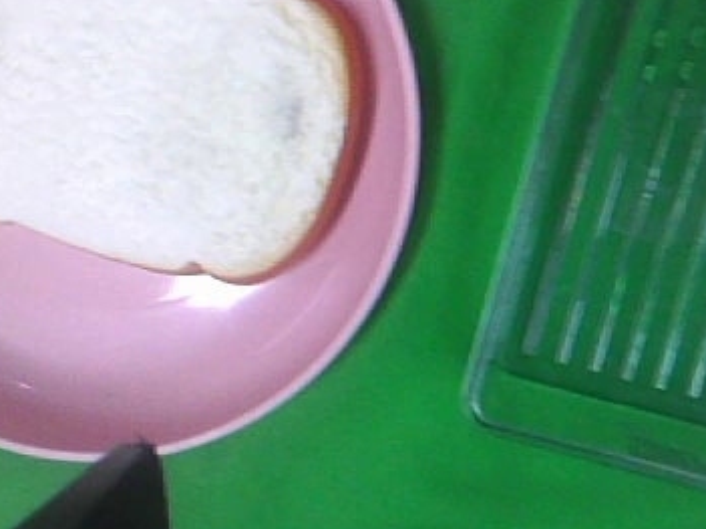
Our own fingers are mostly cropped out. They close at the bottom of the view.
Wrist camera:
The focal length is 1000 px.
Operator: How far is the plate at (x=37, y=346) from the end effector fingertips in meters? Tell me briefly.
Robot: 0.269 m from the fingertips.
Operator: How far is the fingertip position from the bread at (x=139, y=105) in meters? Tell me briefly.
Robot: Roughly 0.229 m.
